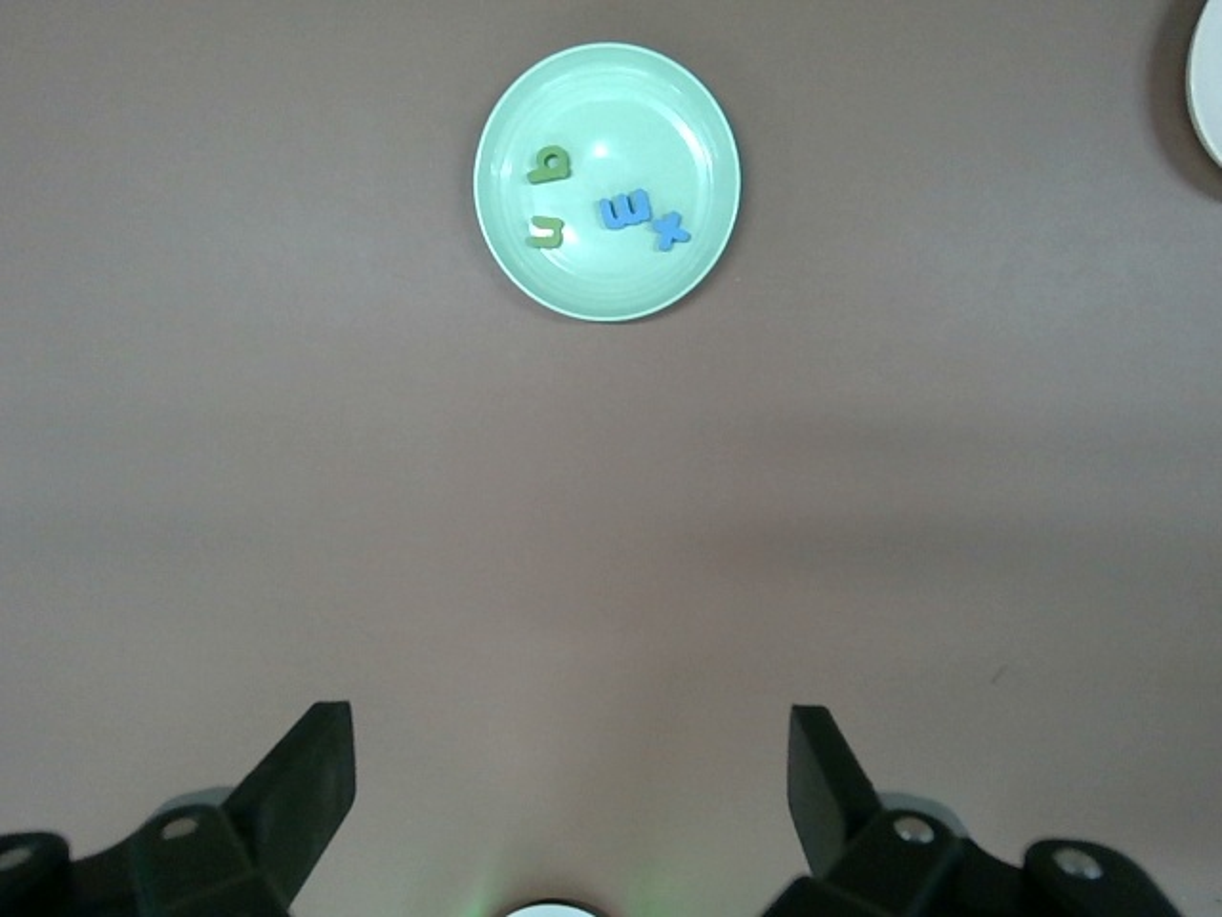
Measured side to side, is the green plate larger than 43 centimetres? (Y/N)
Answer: N.
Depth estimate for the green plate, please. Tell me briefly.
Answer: Estimated at 56.2 centimetres.
